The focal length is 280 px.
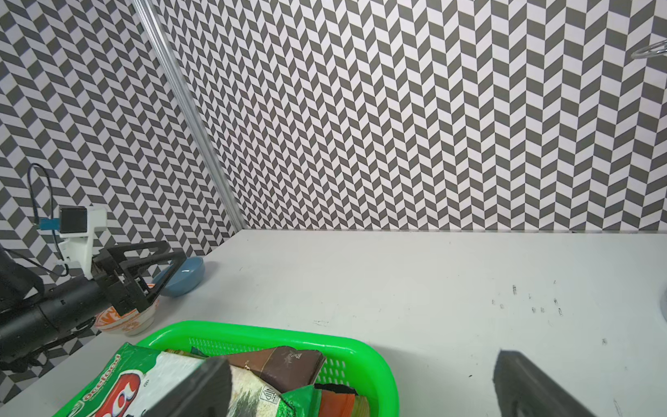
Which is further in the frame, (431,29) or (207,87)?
(207,87)

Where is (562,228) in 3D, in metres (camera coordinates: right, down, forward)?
(0.426, 0.033, 0.492)

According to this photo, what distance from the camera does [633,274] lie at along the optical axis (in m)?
0.377

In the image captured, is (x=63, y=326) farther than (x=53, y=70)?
No

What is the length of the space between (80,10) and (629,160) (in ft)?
3.661

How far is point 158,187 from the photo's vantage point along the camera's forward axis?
30.56 inches

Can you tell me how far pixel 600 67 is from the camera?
1.253 ft

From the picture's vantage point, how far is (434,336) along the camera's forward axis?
373 mm

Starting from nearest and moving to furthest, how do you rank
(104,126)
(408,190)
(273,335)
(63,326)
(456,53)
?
(273,335) < (63,326) < (456,53) < (408,190) < (104,126)

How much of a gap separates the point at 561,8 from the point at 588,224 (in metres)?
0.334

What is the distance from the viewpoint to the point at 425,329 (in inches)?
15.25

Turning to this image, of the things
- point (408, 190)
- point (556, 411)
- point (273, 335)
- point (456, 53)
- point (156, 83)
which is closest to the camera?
point (556, 411)

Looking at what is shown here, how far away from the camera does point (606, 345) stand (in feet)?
0.998

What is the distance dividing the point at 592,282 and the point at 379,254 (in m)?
0.335

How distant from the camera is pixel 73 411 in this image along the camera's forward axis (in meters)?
0.296

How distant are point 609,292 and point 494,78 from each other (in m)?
0.342

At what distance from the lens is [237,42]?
65.1 cm

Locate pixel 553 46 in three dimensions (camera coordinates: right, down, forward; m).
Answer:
(0.332, -0.229, 0.397)

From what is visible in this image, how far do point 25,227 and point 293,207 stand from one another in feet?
1.785

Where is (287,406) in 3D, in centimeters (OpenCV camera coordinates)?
(-3.4, 14.0, 21.0)

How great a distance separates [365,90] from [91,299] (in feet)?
1.784

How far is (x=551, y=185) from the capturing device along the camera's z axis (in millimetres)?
473

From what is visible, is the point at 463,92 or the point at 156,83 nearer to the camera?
the point at 463,92
